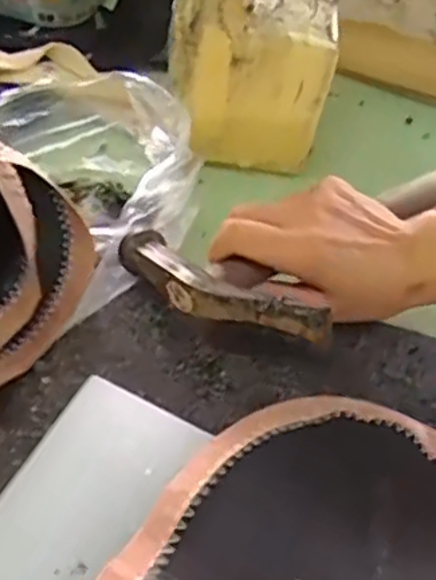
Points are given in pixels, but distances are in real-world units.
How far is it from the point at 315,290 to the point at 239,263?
1.76 inches

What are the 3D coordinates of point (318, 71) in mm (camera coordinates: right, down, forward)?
(65, -140, 485)

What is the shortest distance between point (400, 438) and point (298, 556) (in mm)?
96

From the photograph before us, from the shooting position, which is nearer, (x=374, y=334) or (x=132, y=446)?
(x=132, y=446)

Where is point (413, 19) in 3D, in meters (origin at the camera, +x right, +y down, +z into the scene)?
(0.162, -0.224, 0.624)

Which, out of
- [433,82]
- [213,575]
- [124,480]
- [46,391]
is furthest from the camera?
[433,82]

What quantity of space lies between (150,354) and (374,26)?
0.350 m

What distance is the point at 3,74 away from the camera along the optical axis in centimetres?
55.7

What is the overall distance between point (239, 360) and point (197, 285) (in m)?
0.058

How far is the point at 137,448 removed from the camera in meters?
0.382

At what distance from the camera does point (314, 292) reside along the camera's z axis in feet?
1.399

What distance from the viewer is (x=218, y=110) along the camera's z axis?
51.9cm

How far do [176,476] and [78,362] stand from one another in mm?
99

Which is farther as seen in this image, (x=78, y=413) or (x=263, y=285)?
(x=263, y=285)

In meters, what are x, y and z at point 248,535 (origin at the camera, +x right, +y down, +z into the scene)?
(0.014, 0.108, 0.347)

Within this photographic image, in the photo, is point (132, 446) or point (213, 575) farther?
point (132, 446)

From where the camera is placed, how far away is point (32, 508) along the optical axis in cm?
36.0

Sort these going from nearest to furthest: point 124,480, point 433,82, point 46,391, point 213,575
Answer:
point 213,575 < point 124,480 < point 46,391 < point 433,82

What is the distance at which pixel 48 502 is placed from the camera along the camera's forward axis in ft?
1.187

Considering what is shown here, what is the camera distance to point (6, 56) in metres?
0.577

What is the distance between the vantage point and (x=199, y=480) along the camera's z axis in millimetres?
364

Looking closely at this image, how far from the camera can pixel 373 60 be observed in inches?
24.26

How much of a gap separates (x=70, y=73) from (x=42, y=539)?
364mm
